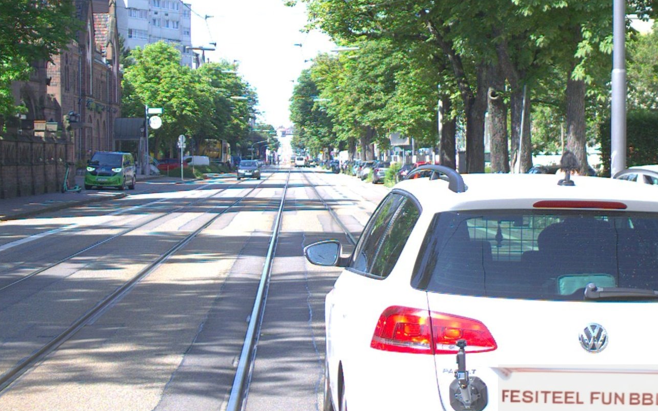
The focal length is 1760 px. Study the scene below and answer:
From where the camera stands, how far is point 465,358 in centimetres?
610

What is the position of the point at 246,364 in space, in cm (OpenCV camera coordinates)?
(-61, 116, 1296)

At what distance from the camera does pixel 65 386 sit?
1155 centimetres

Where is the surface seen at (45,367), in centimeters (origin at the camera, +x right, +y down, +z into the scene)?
(-216, 123, 1341)

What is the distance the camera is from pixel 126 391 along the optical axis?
445 inches

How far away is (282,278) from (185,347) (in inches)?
327

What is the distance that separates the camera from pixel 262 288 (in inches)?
784

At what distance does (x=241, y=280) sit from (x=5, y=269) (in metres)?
4.28

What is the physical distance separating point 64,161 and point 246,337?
57588 mm

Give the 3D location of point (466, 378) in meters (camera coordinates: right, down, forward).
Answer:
(0.48, 0.60, 6.20)

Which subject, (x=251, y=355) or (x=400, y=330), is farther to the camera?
(x=251, y=355)

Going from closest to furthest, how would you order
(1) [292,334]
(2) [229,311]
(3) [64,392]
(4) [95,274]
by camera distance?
(3) [64,392], (1) [292,334], (2) [229,311], (4) [95,274]

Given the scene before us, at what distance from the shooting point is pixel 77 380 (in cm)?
1188

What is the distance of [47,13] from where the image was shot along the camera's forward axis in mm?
56929

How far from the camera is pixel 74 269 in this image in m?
24.0

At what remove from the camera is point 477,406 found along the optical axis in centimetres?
602

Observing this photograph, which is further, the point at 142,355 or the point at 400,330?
the point at 142,355

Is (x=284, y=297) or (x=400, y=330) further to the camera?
(x=284, y=297)

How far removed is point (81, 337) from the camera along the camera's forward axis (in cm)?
1538

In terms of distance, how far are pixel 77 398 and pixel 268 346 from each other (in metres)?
3.58

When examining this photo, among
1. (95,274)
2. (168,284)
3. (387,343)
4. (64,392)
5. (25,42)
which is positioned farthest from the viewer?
(25,42)

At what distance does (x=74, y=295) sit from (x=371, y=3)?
4343 cm

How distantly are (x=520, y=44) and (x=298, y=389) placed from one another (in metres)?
35.0
